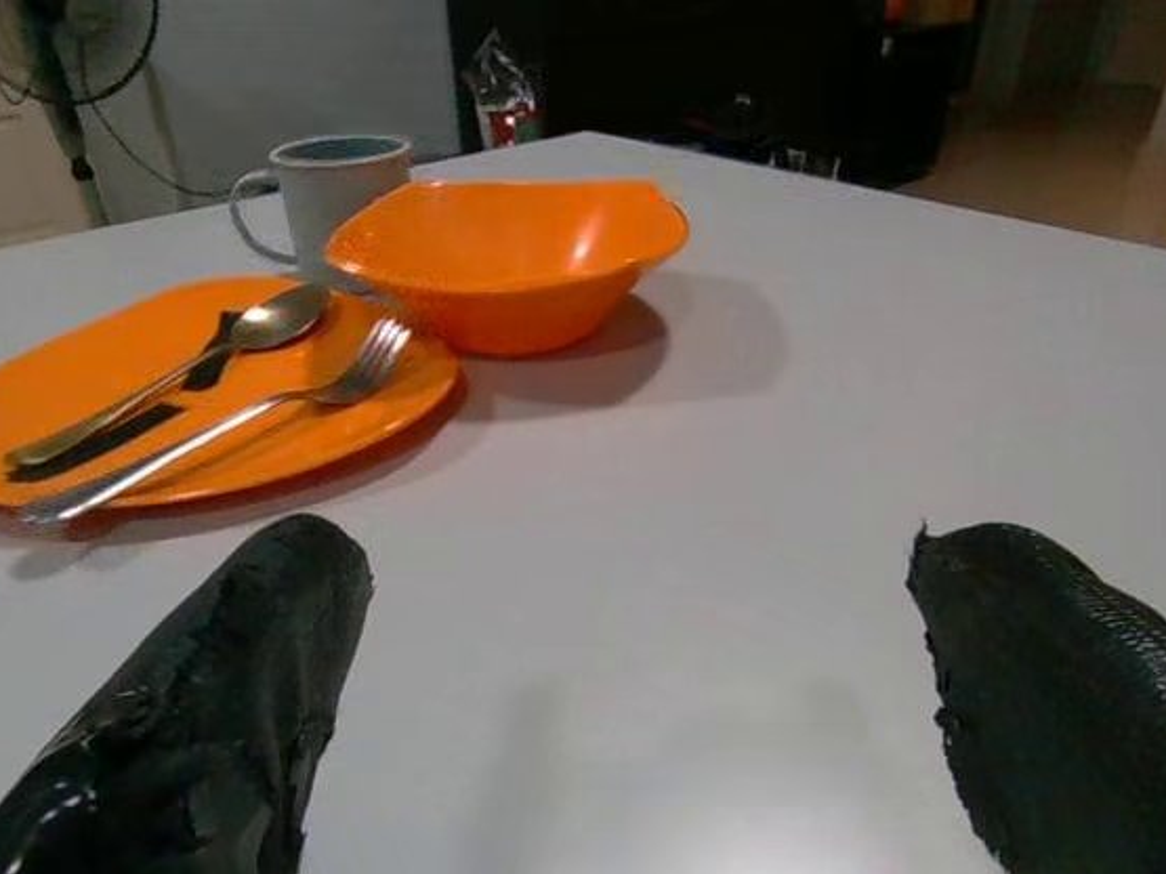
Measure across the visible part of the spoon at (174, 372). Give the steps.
Physical size ≈ 17.3 cm
Opposite edges: (5, 457), (328, 295)
Apparent size = √((328 − 5)² + (457 − 295)²) = 361 px
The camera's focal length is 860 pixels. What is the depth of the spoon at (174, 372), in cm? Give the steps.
Distance from the camera = focal length × physical size ÷ apparent size = 860 × 17.3 ÷ 361 = 41.2 cm
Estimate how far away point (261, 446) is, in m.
0.36
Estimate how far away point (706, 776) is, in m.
0.22
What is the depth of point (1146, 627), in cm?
7.1
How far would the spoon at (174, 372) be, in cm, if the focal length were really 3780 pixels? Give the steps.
Distance from the camera = focal length × physical size ÷ apparent size = 3780 × 17.3 ÷ 361 = 181.1 cm
